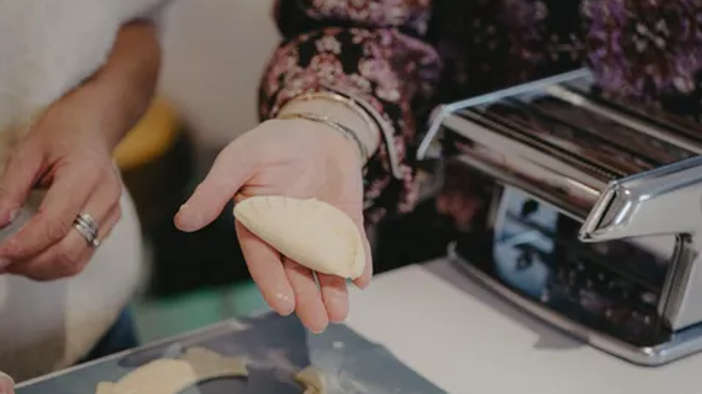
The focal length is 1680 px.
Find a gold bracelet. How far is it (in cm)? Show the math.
Position in the image: (343, 104)
Opposite edges: (301, 94), (378, 127)
Span in pixels = sqrt((378 - 301)^2 + (127 - 94)^2) = 84 px
Actual span: about 6.0 cm
Depth = focal length * actual span / span in pixels = 1680 * 6.0 / 84 = 120.0 cm
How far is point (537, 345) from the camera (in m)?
1.165
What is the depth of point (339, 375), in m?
1.108
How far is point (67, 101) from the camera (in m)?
1.174
